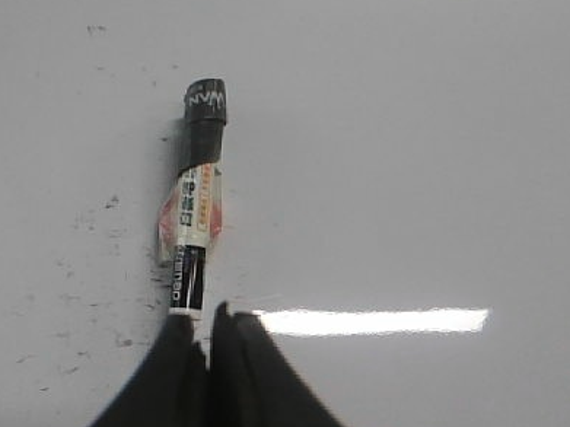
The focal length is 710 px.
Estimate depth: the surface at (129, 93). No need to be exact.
14 in
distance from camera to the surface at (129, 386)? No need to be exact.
4 in
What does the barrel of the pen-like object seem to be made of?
It seems to be made of plastic.
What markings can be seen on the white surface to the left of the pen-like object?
There are scattered small dark smudges and specks on it.
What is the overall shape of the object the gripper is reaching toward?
A long, thin cylinder
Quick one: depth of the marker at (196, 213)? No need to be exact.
12 in
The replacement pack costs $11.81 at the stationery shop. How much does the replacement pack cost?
The replacement pack costs $11.81.
